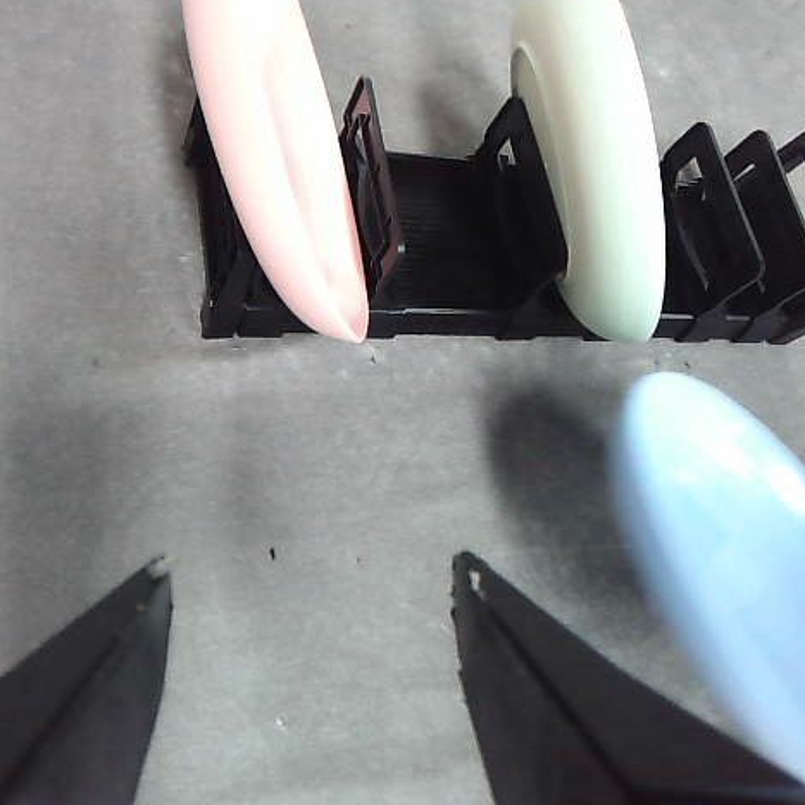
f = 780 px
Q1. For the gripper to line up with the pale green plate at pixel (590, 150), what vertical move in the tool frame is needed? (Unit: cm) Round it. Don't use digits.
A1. Five centimetres up.

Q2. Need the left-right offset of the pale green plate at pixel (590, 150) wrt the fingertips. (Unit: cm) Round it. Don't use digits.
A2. Eleven centimetres right.

